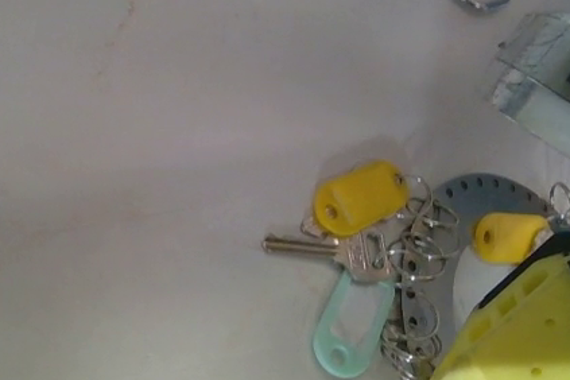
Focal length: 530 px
In the real world, how wide is the yellow tag seen at <359, 197> in inches? Number only.
0.9
Range to the green tag seen at <352, 325> in inches? Number only.
7.6
Work out how far the green tag seen at <352, 325> is from the yellow tag seen at <359, 197>. Use inches. Number only.
1.9
